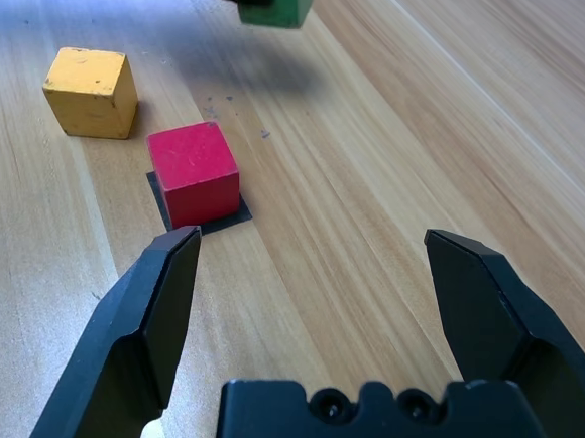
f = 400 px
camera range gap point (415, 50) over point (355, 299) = 12.9 cm
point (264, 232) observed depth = 23.5 cm
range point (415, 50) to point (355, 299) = 24.1 cm
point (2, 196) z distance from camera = 22.5 cm
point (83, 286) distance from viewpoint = 20.3 cm
